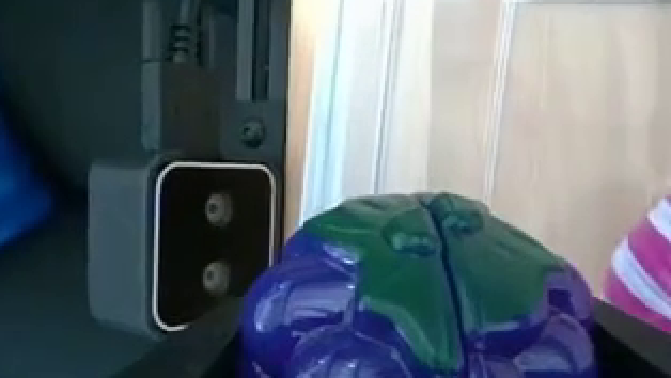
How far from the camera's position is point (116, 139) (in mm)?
515

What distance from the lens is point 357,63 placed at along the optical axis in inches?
7.62

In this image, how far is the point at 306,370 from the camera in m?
0.080

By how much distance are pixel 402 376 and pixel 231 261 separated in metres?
0.113

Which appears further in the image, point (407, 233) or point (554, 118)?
point (554, 118)

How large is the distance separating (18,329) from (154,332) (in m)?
0.429

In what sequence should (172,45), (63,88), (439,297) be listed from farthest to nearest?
1. (63,88)
2. (172,45)
3. (439,297)

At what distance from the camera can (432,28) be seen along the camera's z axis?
18.2 cm

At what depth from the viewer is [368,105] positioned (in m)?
0.192

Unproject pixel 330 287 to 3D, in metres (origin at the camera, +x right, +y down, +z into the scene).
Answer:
(-0.001, 0.012, 0.085)

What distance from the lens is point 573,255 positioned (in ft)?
0.538

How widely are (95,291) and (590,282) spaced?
0.398ft

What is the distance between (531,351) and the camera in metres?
0.081

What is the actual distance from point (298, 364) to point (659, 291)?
0.222 ft

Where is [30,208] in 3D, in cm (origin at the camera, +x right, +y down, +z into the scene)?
(-24.6, 1.6, 55.9)

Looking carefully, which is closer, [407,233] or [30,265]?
[407,233]

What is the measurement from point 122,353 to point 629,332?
0.459 meters

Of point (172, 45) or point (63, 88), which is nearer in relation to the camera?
point (172, 45)

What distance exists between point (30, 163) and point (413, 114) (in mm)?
460

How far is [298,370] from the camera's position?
8.1cm

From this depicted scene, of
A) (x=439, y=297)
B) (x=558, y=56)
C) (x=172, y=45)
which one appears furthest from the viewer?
(x=172, y=45)

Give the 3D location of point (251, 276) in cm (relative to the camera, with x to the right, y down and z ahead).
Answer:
(-2.3, 2.4, 19.2)

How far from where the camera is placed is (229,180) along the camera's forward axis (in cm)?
18.3
